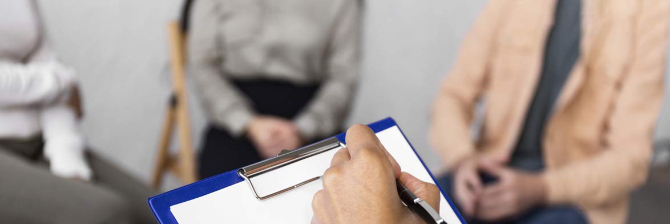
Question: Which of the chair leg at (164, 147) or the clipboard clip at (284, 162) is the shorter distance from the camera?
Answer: Of the chair leg at (164, 147) and the clipboard clip at (284, 162), the shallower in depth is the clipboard clip.

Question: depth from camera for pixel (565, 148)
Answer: From the lens, pixel (565, 148) is about 1.60 meters away.

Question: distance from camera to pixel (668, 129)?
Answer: The distance between the lens and pixel (668, 129) is 1.59 meters.

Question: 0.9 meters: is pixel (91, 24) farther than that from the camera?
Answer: Yes

